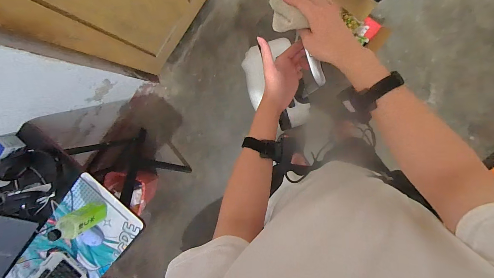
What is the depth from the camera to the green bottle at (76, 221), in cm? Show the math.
Opposite edges: (47, 238), (106, 205)
Real size parallel to the image plane ≈ 23.4 cm
Size in pixels = √((106 − 47)² + (238 − 205)²) = 68 px
Focal length ≈ 240 px
Distance = focal length × real size / size in pixels = 240 × 23.4 / 68 = 82.6 cm
